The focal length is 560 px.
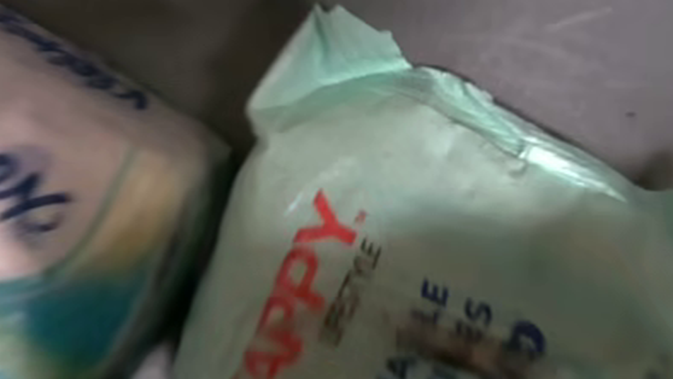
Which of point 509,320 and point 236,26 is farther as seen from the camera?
point 236,26

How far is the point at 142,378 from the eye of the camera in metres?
0.090

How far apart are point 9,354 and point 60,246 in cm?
1.5

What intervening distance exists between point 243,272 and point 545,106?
52 millimetres

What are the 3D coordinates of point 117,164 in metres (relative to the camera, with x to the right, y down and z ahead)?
(-0.028, -0.003, 0.074)

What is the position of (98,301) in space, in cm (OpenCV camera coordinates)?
(-3.1, 1.5, 7.5)

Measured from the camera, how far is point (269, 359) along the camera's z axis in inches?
2.73

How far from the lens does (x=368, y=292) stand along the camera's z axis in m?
0.069

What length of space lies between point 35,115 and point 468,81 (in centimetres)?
5.9

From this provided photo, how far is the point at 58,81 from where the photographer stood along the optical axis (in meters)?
0.076

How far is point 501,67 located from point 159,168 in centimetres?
5.1

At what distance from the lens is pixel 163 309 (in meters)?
0.083

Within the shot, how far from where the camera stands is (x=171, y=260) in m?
0.080

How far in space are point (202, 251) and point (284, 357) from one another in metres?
0.025

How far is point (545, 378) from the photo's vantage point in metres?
0.064

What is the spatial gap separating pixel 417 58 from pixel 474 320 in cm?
4.0

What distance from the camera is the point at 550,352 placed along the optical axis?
6.5 cm

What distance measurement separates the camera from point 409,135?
0.245 feet

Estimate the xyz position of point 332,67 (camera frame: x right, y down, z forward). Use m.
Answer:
(0.000, -0.018, 0.083)
